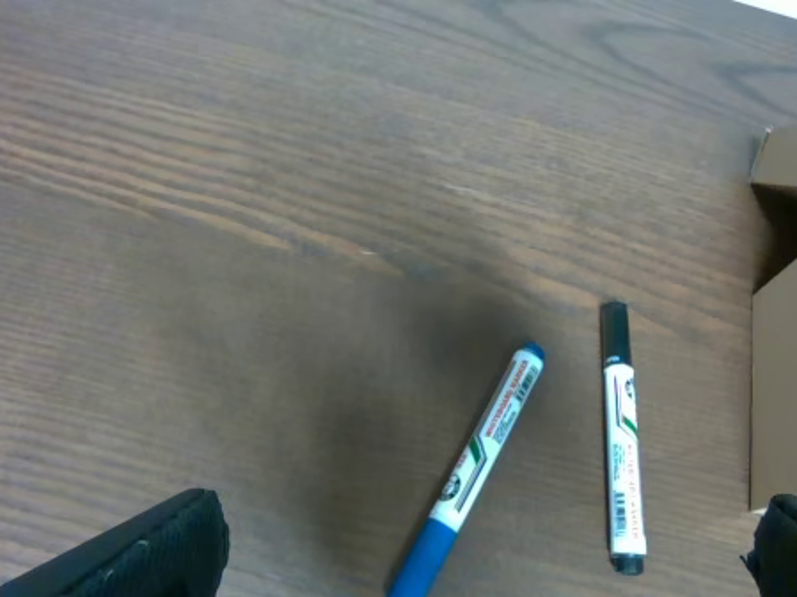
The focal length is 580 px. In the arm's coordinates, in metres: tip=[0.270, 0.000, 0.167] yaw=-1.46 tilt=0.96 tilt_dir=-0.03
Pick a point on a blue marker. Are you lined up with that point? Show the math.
Blue marker: at (492, 432)
Spot straight below the gripper: (406, 586)
Offset right in the picture ≈ 0.036 m
Offset up in the picture ≈ 0.067 m
Picture right, in the arm's axes = (cos(yaw), sin(yaw)) = (cos(-1.46), sin(-1.46)) = (0.111, -0.994)
Picture up, in the arm's axes = (-sin(yaw), cos(yaw)) = (0.994, 0.111)
Move = offset right × picture right + offset up × picture up = 0.036 × (0.111, -0.994) + 0.067 × (0.994, 0.111) = (0.071, -0.028) m
Goal = tip + move = (0.270, 0.000) + (0.071, -0.028) = (0.341, -0.028) m
Distance to move = √(0.071² + (-0.028)²) = 0.076 m
Lined up (within 0.02 m)? 0.076 ≥ 0.02, so no
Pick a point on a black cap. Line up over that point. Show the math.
Black cap: at (615, 311)
Spot straight below the gripper: (406, 586)
Offset right in the picture ≈ 0.105 m
Offset up in the picture ≈ 0.142 m
Picture right, in the arm's axes = (cos(yaw), sin(yaw)) = (cos(-1.46), sin(-1.46)) = (0.111, -0.994)
Picture up, in the arm's axes = (-sin(yaw), cos(yaw)) = (0.994, 0.111)
Move = offset right × picture right + offset up × picture up = 0.105 × (0.111, -0.994) + 0.142 × (0.994, 0.111) = (0.153, -0.089) m
Goal = tip + move = (0.270, 0.000) + (0.153, -0.089) = (0.423, -0.089) m
Distance to move = √(0.153² + (-0.089)²) = 0.177 m
Lined up before moving (within 0.02 m)? 0.177 ≥ 0.02, so no
